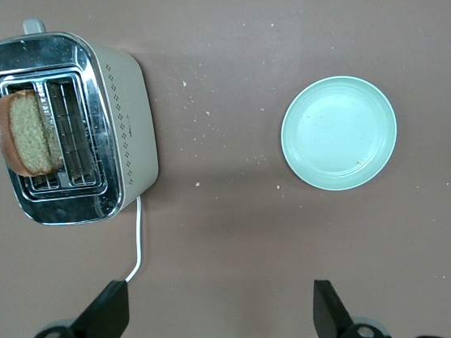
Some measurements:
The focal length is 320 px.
**Question:** The bread at (31, 150) - right of the hand or not?
**Answer:** nope

**Question:** What's the lateral misalignment of the toaster at (88, 85) relative to the jaws? No need to be exact.
**Answer:** 18 cm to the left

**Question:** In the wrist camera's image, what's the vertical gap between the toaster at (88, 85) and the gripper's pointing direction? No need to be exact.
**Answer:** 14 cm up

**Question:** How far in front of the end effector tip, along its axis, is the bread at (31, 150)? No need to be exact.
**Answer:** 22 cm

**Question:** In the wrist cam, what up/down offset separates the end effector's pointing axis from the bread at (31, 150)? No need to be exact.
**Answer:** 6 cm up

**Question:** Report the distance the toaster at (88, 85) lies ahead of the fingertips along the gripper's heading. No need to be exact.
**Answer:** 23 cm

